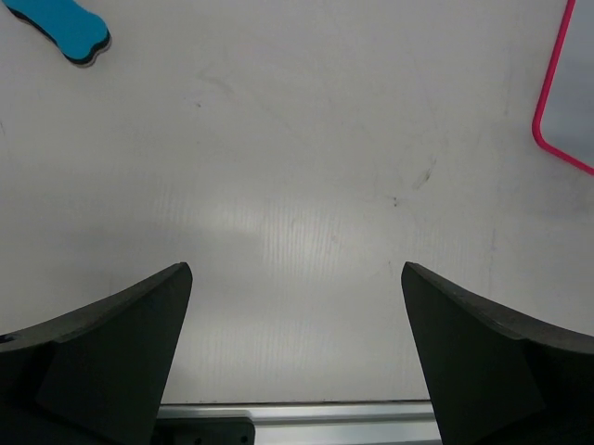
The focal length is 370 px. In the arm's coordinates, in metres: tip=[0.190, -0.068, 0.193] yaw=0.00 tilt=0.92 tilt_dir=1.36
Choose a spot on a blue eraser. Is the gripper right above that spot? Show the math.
Blue eraser: at (60, 27)
Spot straight below the gripper: (245, 247)
Offset right in the image ≈ -0.143 m
Offset up in the image ≈ 0.173 m
Image right, in the arm's axes = (cos(yaw), sin(yaw)) = (cos(0.00), sin(0.00)) = (1.000, 0.000)
Image up, in the arm's axes = (-sin(yaw), cos(yaw)) = (0.000, 1.000)
Move = offset right × image right + offset up × image up = -0.143 × (1.000, 0.000) + 0.173 × (0.000, 1.000) = (-0.143, 0.173) m
Target = tip + move = (0.190, -0.068) + (-0.143, 0.173) = (0.047, 0.105) m
Length of the move = √((-0.143)² + 0.173²) = 0.224 m
Lined up (within 0.02 m)? 0.224 ≥ 0.02, so no
